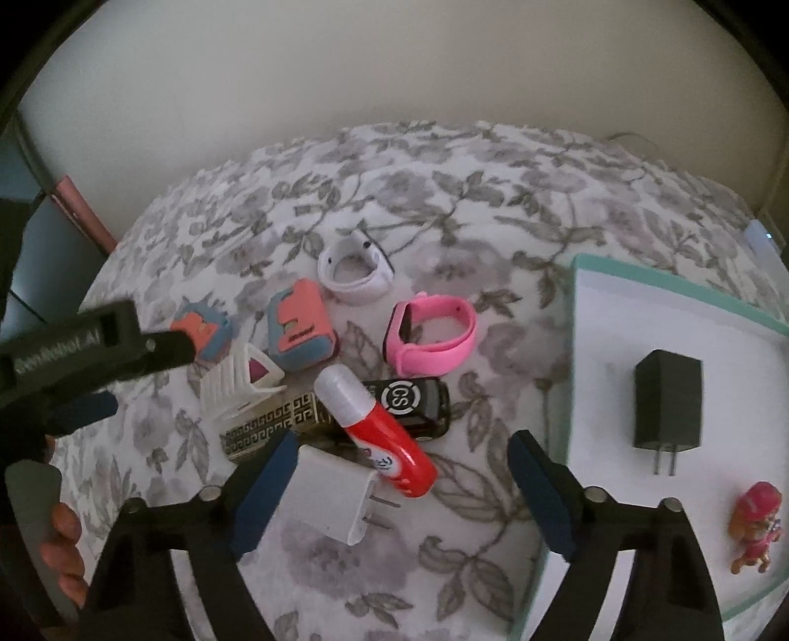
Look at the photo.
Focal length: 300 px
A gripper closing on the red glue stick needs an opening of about 0.8 inches.
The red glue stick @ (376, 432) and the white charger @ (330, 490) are 1.6 inches apart.
